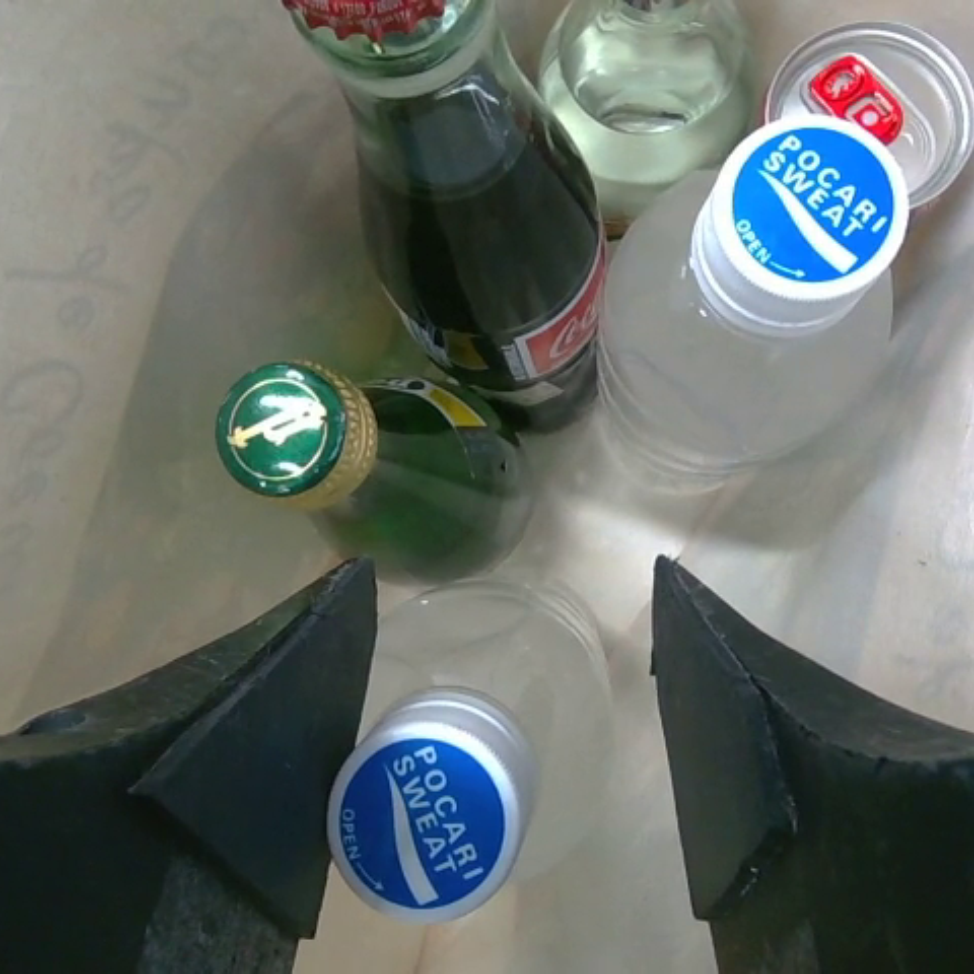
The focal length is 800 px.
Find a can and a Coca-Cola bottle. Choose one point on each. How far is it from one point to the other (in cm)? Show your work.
Can: pixel (881, 76), depth ~ 19.7 cm
Coca-Cola bottle: pixel (479, 218), depth ~ 14.7 cm
Gap in the image plane ~ 11.0 cm
Depth gap = 19.7 - 14.7 = 5.0 cm
Total distance = sqrt(gap in the image plane**2 + depth gap**2) = sqrt(11.0**2 + 5.0**2) = 12.1 cm
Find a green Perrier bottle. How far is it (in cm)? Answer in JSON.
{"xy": [408, 467], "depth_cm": 19.1}
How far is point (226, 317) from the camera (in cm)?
19.2
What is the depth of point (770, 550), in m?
0.264
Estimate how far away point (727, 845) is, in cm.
8.8
